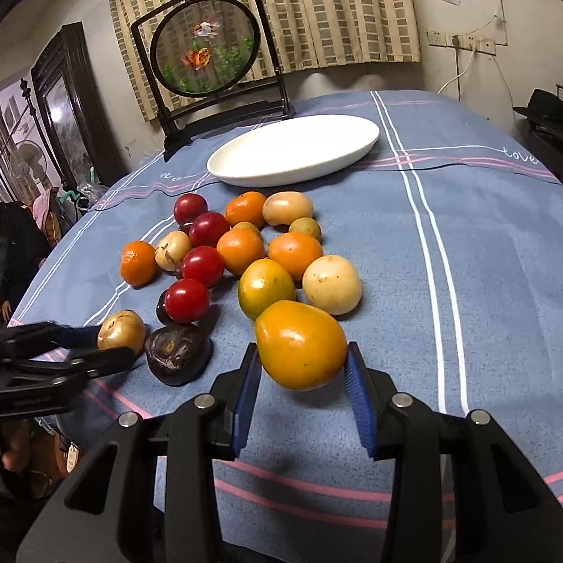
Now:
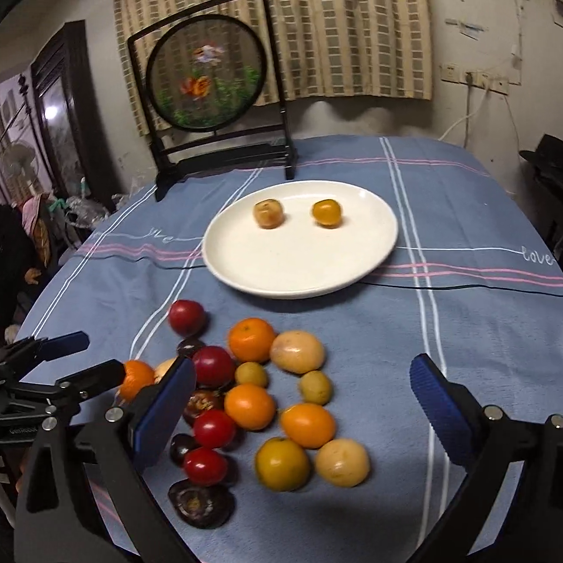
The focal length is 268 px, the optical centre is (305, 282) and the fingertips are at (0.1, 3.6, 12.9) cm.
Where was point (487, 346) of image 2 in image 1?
[475, 205]
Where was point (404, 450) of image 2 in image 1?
[401, 278]
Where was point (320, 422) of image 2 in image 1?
[307, 247]
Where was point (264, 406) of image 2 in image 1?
[252, 242]
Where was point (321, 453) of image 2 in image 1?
[307, 270]
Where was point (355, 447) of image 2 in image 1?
[342, 259]
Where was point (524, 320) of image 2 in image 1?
[510, 189]
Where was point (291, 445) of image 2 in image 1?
[276, 263]
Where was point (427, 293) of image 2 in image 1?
[411, 172]
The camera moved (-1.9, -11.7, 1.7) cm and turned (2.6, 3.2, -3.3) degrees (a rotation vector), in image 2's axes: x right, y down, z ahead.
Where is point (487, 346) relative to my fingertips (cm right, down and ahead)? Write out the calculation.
Same point in image 1: (475, 205)
Lens distortion: too large to triangulate
Depth ≈ 20.7 cm
Right of the camera ≈ 17.4 cm
Down from the camera ≈ 6.2 cm
From the fingertips = (right, down, depth) - fingertips = (17.4, 6.2, 20.7) - (0.1, 3.6, 12.9) = (17.3, 2.6, 7.8) cm
Between the fingers? no
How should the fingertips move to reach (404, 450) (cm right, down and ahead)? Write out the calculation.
Same point in image 1: (401, 278)
Lens distortion: too large to triangulate
Depth ≈ 16.2 cm
Right of the camera ≈ 7.5 cm
Down from the camera ≈ 12.7 cm
From the fingertips = (right, down, depth) - fingertips = (7.5, 12.7, 16.2) - (0.1, 3.6, 12.9) = (7.4, 9.1, 3.3) cm
Between the fingers? no
